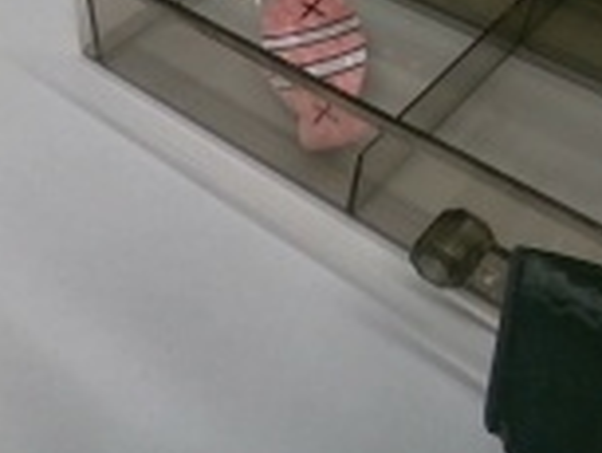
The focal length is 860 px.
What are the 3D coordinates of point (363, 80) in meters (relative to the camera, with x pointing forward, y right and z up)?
(0.206, 0.013, 0.034)

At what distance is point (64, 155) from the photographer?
0.183 m

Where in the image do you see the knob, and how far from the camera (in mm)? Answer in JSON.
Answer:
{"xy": [458, 246], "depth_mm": 155}

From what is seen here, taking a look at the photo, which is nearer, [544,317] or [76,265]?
[544,317]

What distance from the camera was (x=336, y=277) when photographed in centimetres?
17.0

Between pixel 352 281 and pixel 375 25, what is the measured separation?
7.8 centimetres

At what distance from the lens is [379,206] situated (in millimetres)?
171

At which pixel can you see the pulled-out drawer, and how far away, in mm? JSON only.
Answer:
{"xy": [218, 80], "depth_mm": 177}

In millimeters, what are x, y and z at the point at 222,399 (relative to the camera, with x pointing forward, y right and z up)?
(150, -14, -30)

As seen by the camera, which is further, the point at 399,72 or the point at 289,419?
the point at 399,72

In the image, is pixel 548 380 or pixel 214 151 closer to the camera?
pixel 548 380

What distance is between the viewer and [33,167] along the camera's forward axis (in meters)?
0.180

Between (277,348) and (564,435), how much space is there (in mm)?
73

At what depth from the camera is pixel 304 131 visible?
0.559 feet

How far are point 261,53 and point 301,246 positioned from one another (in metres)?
0.039

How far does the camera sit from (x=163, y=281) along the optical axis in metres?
0.165

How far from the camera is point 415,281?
0.560 ft

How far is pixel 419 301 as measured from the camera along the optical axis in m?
0.168

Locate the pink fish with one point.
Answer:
(316,57)

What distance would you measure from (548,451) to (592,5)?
0.160m
